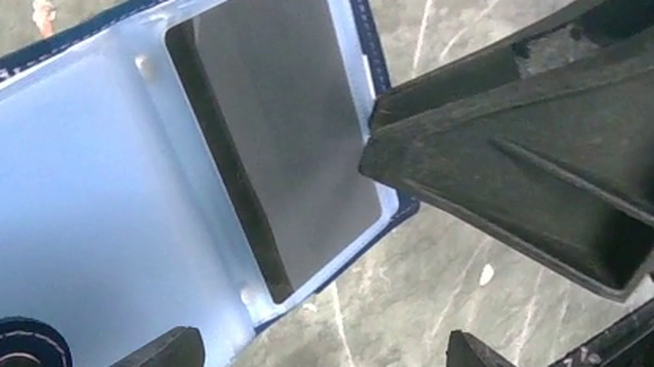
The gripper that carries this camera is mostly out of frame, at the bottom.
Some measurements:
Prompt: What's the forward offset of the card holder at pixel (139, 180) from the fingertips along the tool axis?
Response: Roughly 1.5 inches.

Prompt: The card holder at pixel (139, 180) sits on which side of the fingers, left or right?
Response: Confirmed: left.

